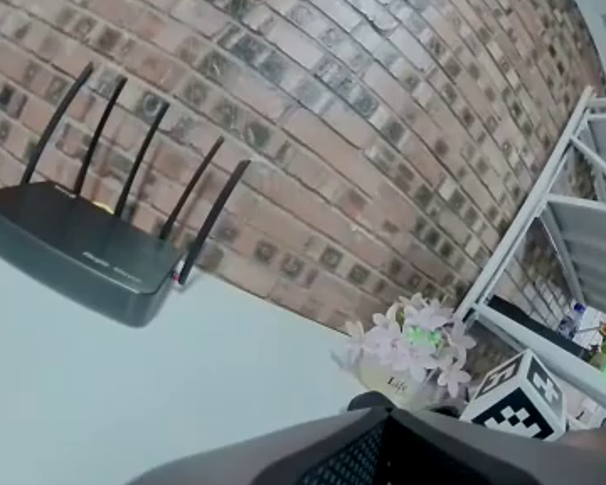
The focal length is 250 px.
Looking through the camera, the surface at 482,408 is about 14.0 centimeters away.
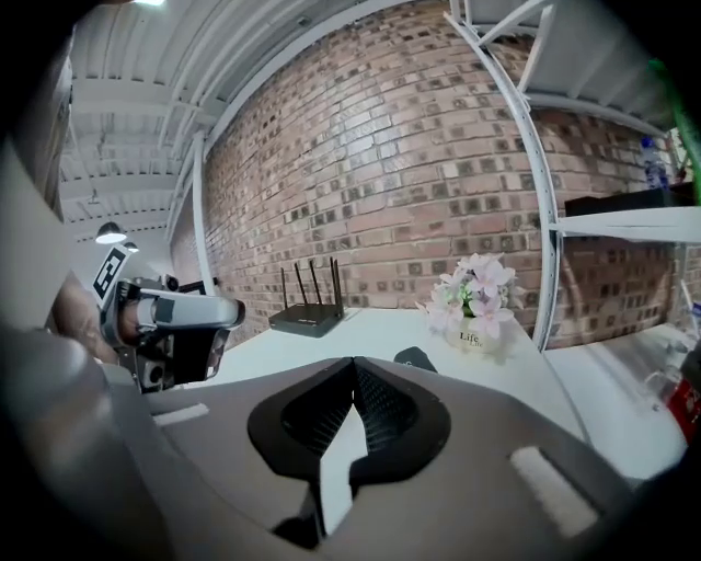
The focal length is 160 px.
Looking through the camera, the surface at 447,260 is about 48.2 centimeters away.
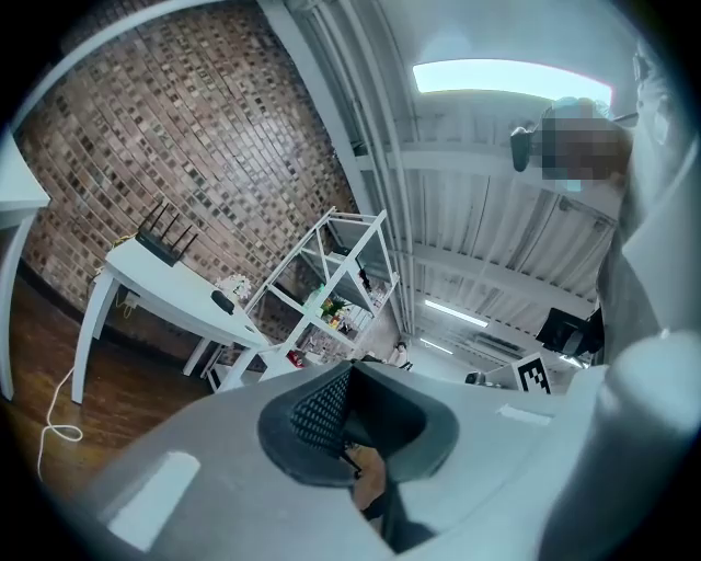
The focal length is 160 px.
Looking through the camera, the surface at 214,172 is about 75.0 centimeters away.
